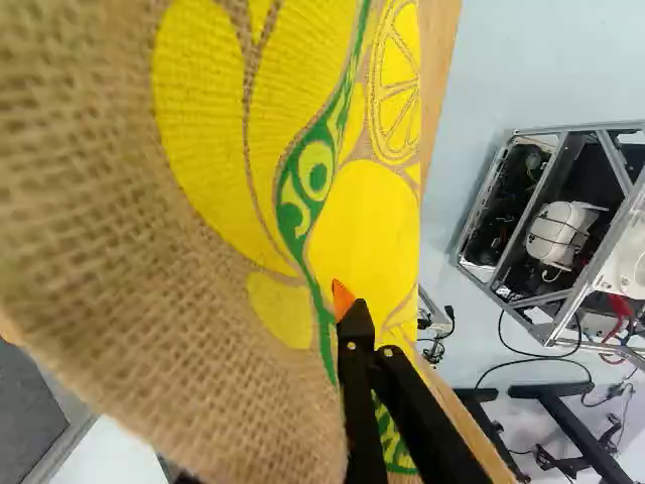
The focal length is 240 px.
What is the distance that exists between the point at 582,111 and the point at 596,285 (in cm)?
81.3

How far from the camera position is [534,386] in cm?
147.6

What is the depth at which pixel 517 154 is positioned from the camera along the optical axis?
895 millimetres

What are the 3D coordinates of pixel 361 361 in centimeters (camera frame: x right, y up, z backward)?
(1.5, -5.5, -12.1)

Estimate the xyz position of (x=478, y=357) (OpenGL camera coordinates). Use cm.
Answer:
(83.4, -60.7, -136.7)

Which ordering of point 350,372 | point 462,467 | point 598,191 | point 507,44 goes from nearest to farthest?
point 462,467 < point 350,372 < point 598,191 < point 507,44

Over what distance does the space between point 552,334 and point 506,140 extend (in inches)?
29.13

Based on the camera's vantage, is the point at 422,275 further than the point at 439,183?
Yes

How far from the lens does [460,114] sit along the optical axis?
88.9 centimetres

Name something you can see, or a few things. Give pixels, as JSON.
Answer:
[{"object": "printed bag", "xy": [367, 227]}]

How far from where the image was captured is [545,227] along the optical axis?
25.74 inches

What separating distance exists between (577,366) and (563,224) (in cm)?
146.4

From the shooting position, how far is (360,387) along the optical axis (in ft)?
0.351

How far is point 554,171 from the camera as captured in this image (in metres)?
0.690

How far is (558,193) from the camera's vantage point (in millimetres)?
707

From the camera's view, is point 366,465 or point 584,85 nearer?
point 366,465

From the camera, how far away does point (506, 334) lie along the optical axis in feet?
4.307

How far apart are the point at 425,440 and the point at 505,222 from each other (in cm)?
107.5
